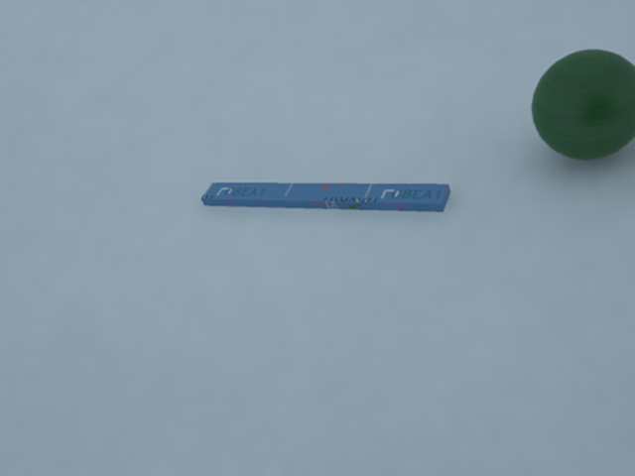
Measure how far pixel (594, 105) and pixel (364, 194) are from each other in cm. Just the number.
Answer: 10
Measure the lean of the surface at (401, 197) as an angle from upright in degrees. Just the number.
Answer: 89
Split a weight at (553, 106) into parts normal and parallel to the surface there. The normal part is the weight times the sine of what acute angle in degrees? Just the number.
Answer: 29
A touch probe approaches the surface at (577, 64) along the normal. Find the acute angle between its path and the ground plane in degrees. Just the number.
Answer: 79
